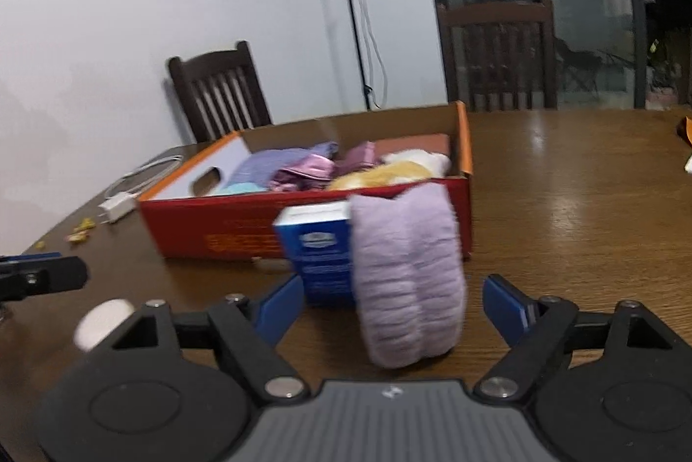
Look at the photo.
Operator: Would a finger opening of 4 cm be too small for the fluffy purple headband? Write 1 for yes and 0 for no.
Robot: 1
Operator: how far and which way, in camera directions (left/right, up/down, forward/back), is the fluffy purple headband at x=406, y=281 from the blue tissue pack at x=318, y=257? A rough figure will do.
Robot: Right: 5 cm, down: 0 cm, back: 5 cm.
